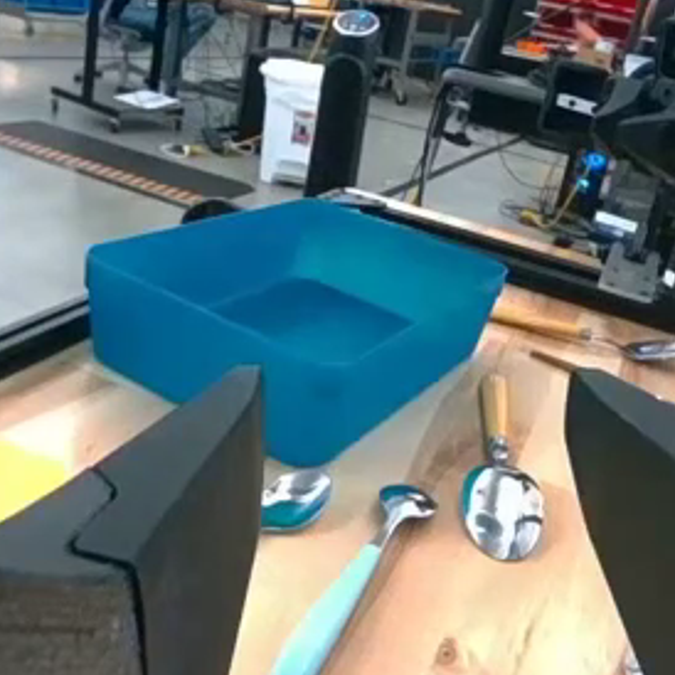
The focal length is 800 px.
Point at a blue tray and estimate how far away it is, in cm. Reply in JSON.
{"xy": [304, 289], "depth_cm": 65.3}
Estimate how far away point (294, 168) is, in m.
3.961
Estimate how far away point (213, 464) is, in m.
0.076
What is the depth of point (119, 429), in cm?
42.0
